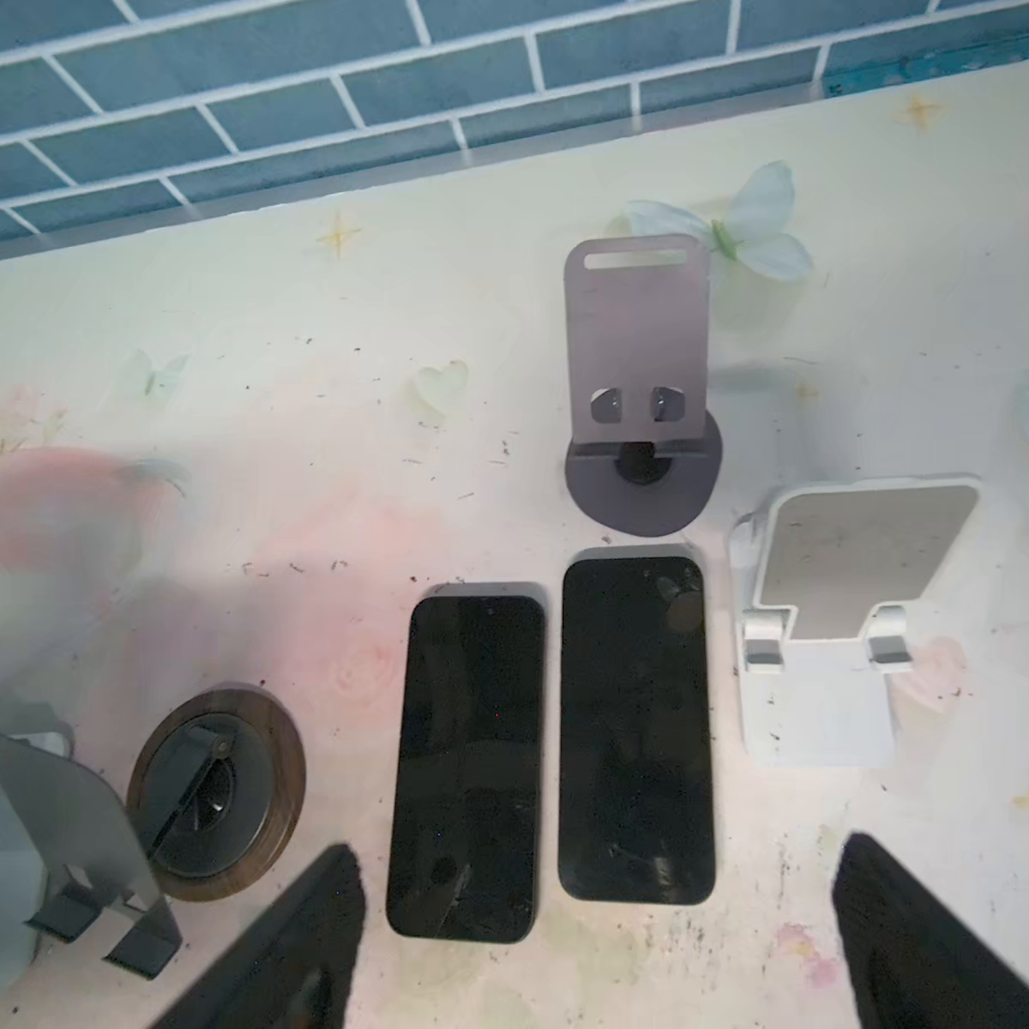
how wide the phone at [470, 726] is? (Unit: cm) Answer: Approx. 7.1 centimetres
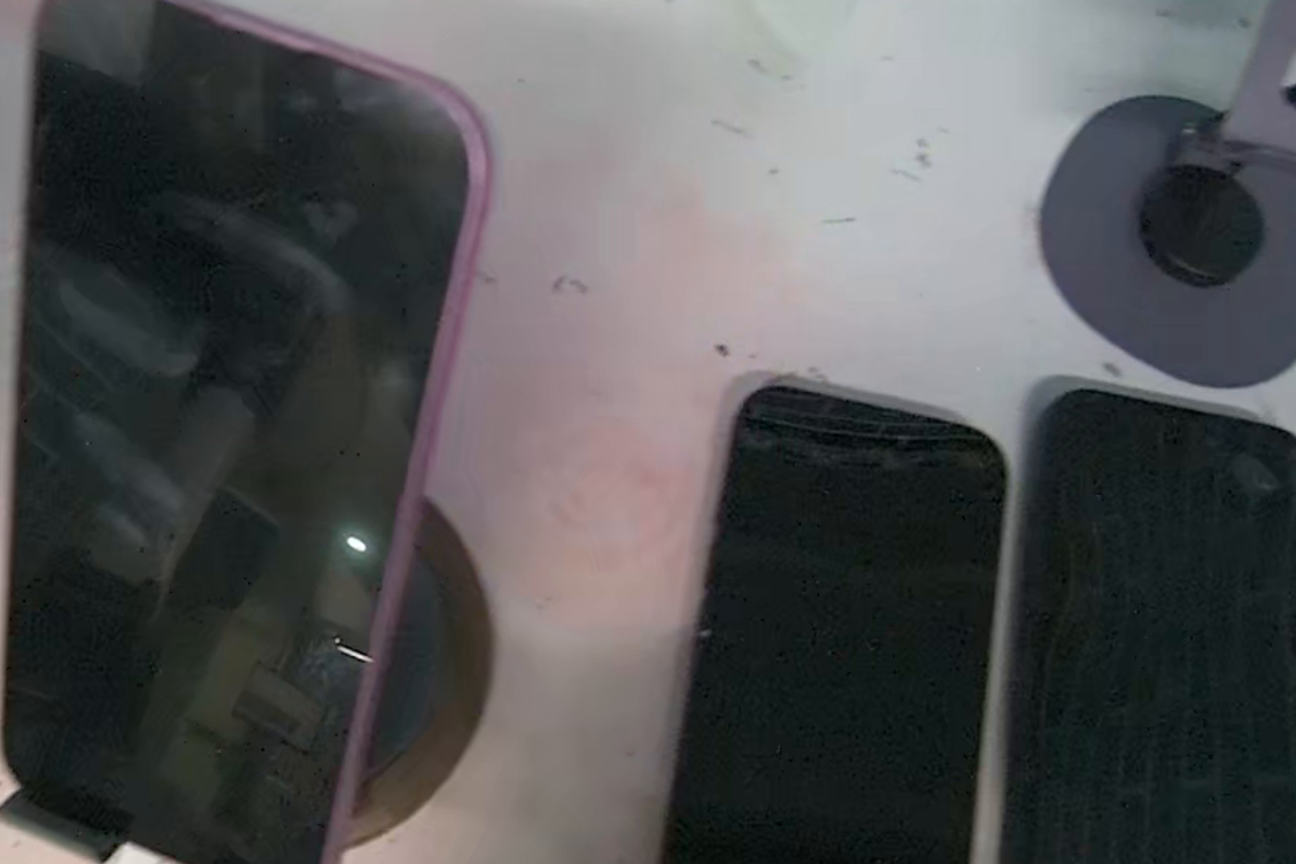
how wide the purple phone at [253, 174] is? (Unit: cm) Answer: Approx. 7.4 centimetres
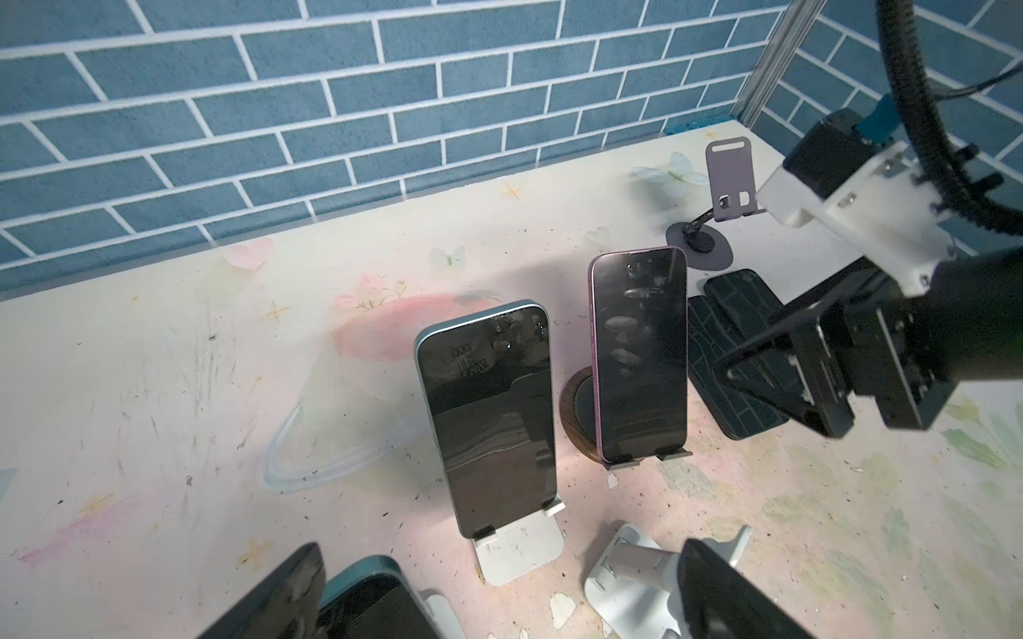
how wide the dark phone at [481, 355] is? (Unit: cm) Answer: Approx. 6.8 centimetres
